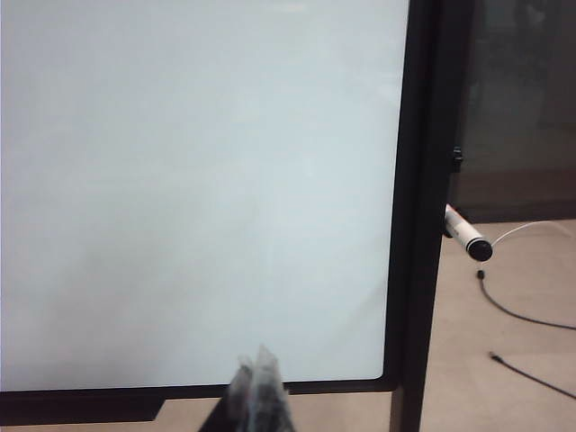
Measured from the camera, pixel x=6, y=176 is thirty-one centimetres away.
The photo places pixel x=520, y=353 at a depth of one hundred twenty-nine centimetres.
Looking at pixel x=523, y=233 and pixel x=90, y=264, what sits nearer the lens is pixel x=90, y=264.
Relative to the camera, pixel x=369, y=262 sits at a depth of thirty-four centimetres.
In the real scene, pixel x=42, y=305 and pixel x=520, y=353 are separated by one hundred thirty-seven centimetres, point to point.
